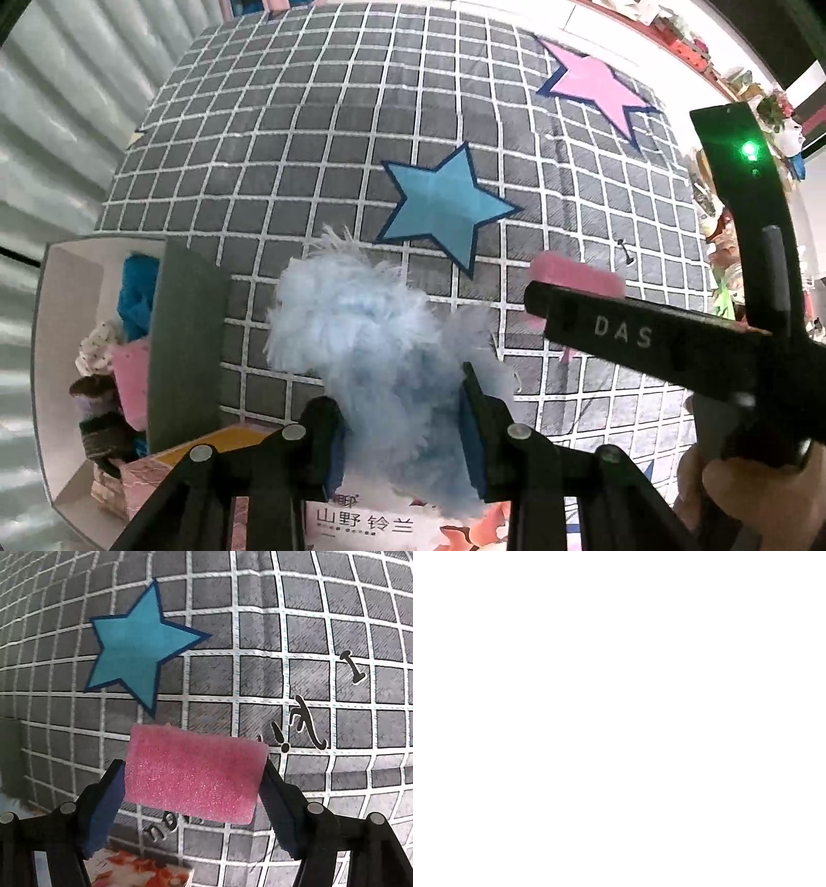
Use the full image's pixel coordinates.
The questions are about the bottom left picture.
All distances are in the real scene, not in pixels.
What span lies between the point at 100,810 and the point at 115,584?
22.6 centimetres

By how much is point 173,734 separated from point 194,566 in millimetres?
171

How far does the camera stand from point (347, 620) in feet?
0.522

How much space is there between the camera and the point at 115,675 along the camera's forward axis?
203 mm

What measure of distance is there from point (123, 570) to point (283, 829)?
0.873 ft

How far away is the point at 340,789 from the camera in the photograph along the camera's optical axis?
165 millimetres

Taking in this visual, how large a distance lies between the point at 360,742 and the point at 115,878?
0.800 feet

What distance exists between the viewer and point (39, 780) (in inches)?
9.06

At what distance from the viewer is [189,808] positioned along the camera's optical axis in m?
0.104

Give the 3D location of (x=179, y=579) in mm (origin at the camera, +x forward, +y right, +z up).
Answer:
(187, -24, 133)

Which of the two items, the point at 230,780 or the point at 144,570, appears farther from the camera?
the point at 144,570

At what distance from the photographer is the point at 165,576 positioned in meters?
0.189

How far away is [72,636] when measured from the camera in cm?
21.3

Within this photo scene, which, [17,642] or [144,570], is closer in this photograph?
[144,570]

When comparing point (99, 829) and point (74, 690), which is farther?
point (74, 690)

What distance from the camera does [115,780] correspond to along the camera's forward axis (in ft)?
0.316

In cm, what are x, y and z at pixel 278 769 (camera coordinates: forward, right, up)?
(17.6, 5.9, -4.1)

